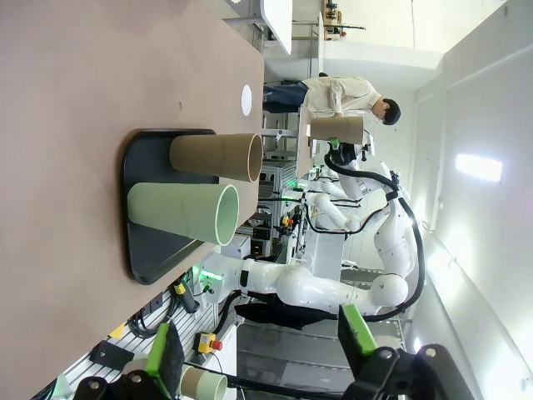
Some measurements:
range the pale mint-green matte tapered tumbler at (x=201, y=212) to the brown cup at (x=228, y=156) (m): 0.136
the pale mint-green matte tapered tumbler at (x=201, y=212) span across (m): 0.070
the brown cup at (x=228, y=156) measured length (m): 0.167
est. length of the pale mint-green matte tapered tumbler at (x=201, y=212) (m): 0.168
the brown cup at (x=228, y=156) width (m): 0.068
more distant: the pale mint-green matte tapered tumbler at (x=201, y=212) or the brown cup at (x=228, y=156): brown cup
